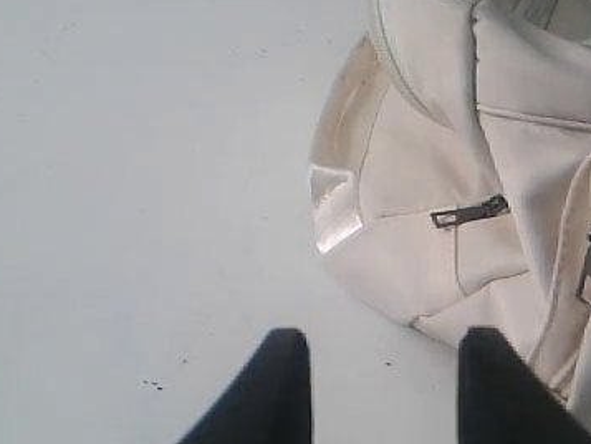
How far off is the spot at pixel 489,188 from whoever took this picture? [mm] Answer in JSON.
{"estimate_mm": 336}
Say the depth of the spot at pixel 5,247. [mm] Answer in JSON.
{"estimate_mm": 405}
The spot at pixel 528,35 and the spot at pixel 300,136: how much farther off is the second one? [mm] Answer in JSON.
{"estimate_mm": 233}
